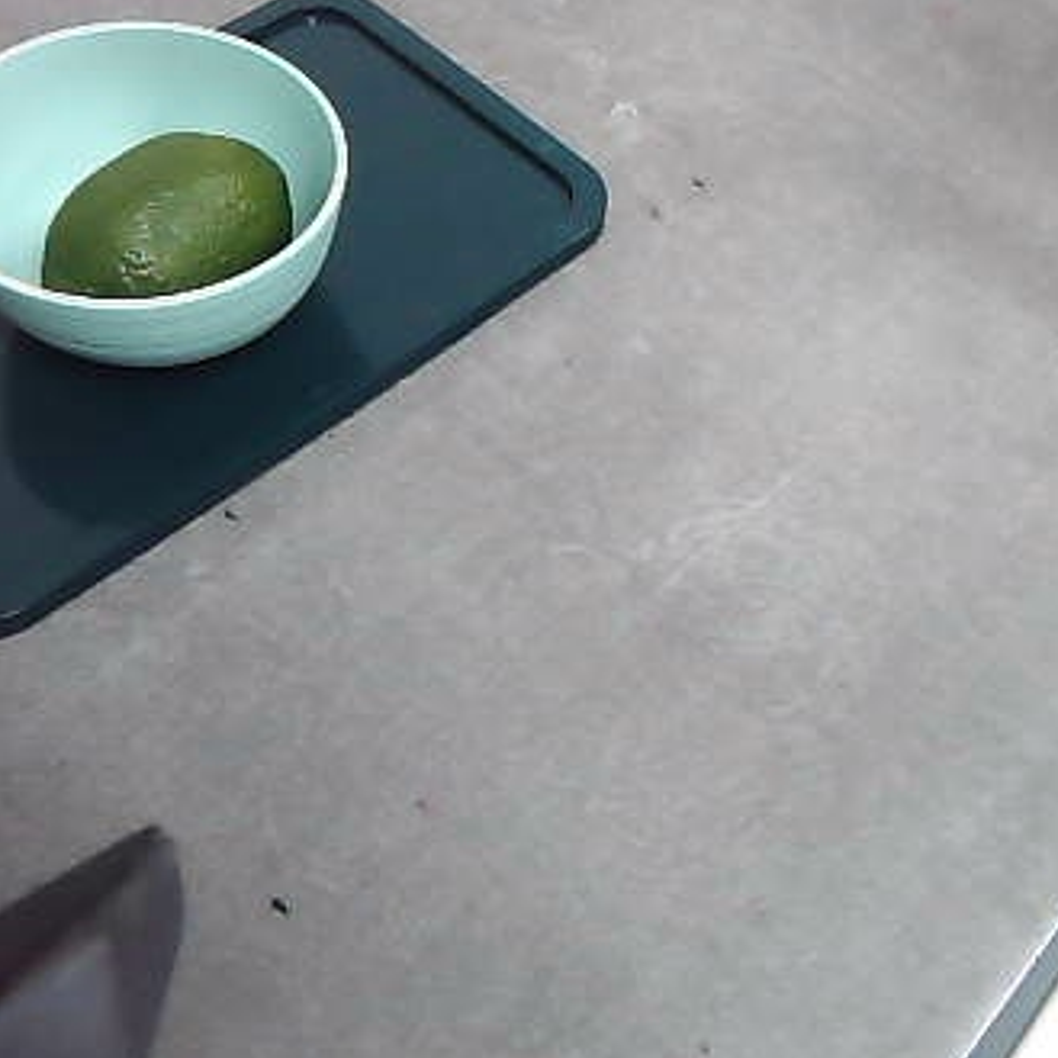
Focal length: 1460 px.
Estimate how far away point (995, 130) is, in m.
0.59
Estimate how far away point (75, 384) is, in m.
0.46
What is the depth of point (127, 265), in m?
0.43
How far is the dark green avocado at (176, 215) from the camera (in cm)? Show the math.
Physical size: about 6.7 cm
Endpoints: (56, 215), (291, 215)
Size in pixels = 291 - 56 = 235 px
Distance from the camera = focal length * physical size / size in pixels = 1460 * 6.7 / 235 = 41.6 cm
